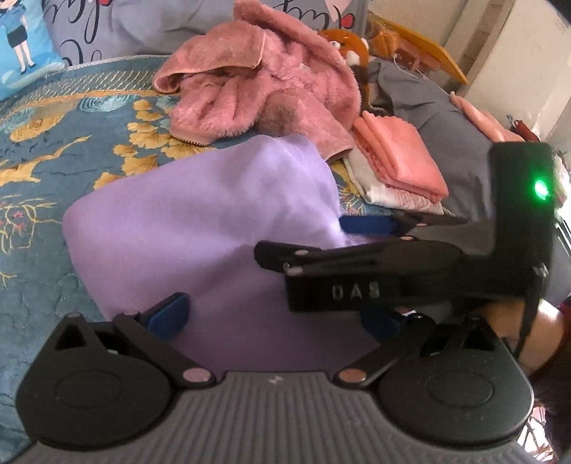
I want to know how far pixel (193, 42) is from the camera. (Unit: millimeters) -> Approx. 360 millimeters
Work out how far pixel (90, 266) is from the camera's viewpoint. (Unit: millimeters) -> Approx. 139 millimeters
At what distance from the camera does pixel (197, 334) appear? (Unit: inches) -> Approx. 5.2 inches
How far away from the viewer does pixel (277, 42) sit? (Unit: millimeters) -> Approx. 365 millimeters
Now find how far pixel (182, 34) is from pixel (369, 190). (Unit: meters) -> Approx. 0.525 meters
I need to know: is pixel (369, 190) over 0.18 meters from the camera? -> Yes
